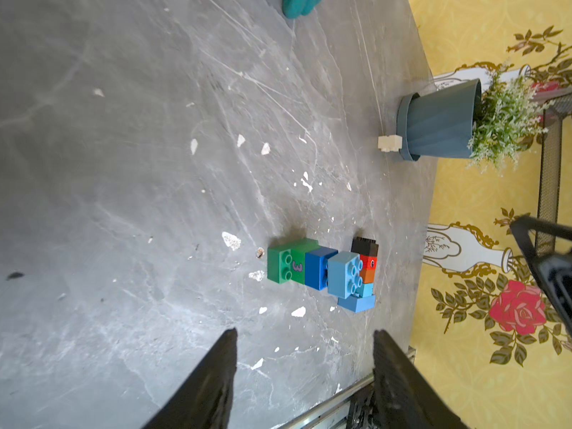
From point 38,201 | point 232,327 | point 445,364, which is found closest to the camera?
point 38,201

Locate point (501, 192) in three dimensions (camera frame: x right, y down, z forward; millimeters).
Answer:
(635, -61, 662)

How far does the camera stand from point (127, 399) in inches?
6.88

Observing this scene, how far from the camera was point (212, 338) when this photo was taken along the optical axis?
0.216 metres

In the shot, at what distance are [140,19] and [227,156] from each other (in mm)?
97

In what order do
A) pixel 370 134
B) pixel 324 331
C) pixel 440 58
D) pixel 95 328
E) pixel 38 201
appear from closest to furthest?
pixel 38 201
pixel 95 328
pixel 324 331
pixel 370 134
pixel 440 58

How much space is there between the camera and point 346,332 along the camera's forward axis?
39.1 cm

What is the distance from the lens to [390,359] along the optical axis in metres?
0.076

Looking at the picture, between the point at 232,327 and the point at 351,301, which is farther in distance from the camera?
the point at 351,301

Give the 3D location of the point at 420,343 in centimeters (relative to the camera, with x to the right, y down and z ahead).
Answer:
(41.6, 37.1, 71.8)

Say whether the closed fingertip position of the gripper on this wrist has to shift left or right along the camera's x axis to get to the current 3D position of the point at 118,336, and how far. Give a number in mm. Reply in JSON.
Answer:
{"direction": "left", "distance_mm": 116}

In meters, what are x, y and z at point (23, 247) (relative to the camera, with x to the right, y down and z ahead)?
(-0.135, 0.016, 0.133)

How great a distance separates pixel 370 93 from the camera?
38.1 cm

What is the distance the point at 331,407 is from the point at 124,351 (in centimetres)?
33.4

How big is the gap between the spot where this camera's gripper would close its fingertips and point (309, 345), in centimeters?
25.6

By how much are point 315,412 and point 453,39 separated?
0.786m

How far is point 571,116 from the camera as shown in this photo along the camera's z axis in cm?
58.8

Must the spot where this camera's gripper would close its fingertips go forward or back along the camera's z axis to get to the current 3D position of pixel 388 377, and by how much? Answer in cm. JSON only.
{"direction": "back", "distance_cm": 1.9}

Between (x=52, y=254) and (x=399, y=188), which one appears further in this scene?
(x=399, y=188)

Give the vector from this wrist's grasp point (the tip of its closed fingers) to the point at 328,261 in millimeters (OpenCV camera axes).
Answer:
(34, -7, 128)

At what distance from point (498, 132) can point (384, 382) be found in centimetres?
49.0

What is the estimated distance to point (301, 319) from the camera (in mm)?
303

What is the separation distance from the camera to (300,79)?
26.3 centimetres

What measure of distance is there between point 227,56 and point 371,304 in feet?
1.192

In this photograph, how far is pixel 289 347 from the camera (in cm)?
29.3

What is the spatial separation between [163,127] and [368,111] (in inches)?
12.53
